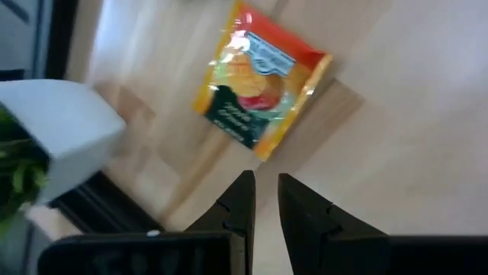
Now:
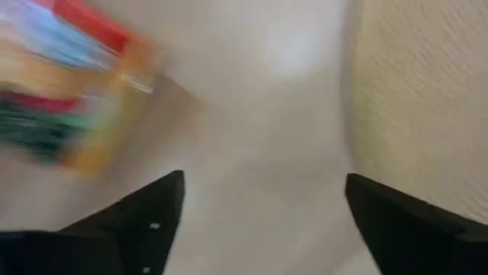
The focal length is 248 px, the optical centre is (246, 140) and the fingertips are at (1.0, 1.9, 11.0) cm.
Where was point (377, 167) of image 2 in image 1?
out of view
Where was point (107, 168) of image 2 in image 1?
[274, 152]
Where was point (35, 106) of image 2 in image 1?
[250, 106]
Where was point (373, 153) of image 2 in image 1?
out of view
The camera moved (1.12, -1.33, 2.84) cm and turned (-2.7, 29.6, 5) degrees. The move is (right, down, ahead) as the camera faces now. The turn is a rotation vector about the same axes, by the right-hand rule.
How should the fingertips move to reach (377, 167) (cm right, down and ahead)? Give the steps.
In image 1: out of view, so can't triangulate
Depth ≈ 17.4 cm
Right of the camera = (x - centre x) × depth / focal length = (377 - 246) × 17.4 / 248 = 9.2 cm
Down from the camera = (y - centre y) × depth / focal length = (167 - 140) × 17.4 / 248 = 1.9 cm
Offset = (right, down, depth) - fingertips = (9.2, 1.9, 17.4) - (1.0, 1.9, 11.0) = (8.2, 0.0, 6.4) cm
Between the fingers? no
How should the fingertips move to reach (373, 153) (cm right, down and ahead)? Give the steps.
In image 1: out of view, so can't triangulate
Depth ≈ 17.0 cm
Right of the camera = (x - centre x) × depth / focal length = (373 - 246) × 17.0 / 248 = 8.7 cm
Down from the camera = (y - centre y) × depth / focal length = (153 - 140) × 17.0 / 248 = 0.9 cm
Offset = (right, down, depth) - fingertips = (8.7, 0.9, 17.0) - (1.0, 1.9, 11.0) = (7.7, -1.0, 6.0) cm
Between the fingers? no
